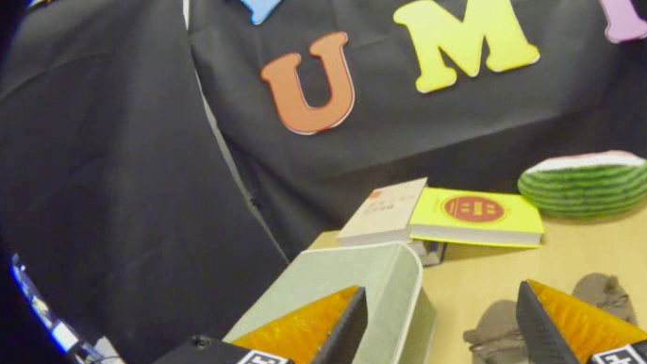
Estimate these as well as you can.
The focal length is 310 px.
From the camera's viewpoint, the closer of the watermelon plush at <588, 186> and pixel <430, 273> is the watermelon plush at <588, 186>.
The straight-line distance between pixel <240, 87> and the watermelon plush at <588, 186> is 111 cm.
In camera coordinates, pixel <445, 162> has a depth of 82 cm.
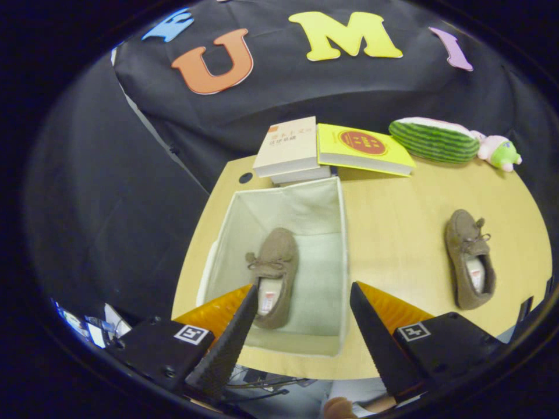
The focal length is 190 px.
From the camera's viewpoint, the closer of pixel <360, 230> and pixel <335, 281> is pixel <335, 281>.
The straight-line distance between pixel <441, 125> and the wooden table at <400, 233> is 38 cm.
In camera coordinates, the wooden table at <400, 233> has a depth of 34 cm.
